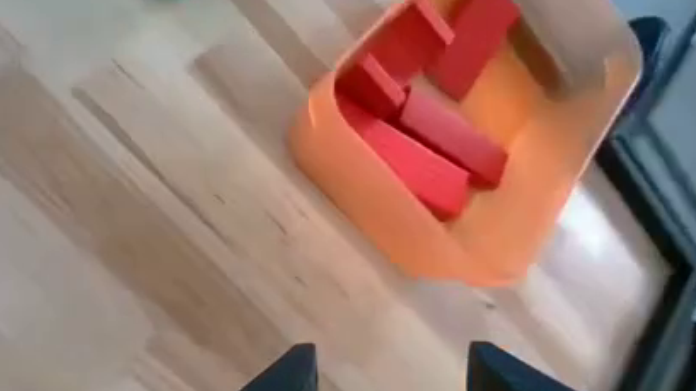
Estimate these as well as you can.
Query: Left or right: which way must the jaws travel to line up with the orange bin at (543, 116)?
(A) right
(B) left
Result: (A) right
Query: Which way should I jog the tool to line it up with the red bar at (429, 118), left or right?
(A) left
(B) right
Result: (B) right
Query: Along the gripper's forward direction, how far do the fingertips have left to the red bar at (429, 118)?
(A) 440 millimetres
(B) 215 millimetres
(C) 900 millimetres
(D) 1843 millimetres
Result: (B) 215 millimetres
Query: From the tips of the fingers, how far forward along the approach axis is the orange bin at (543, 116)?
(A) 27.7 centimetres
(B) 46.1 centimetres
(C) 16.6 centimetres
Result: (A) 27.7 centimetres
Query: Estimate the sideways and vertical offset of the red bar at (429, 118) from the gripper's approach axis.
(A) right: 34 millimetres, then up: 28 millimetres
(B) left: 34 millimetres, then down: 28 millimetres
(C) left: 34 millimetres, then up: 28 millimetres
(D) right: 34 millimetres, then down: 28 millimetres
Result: (A) right: 34 millimetres, then up: 28 millimetres
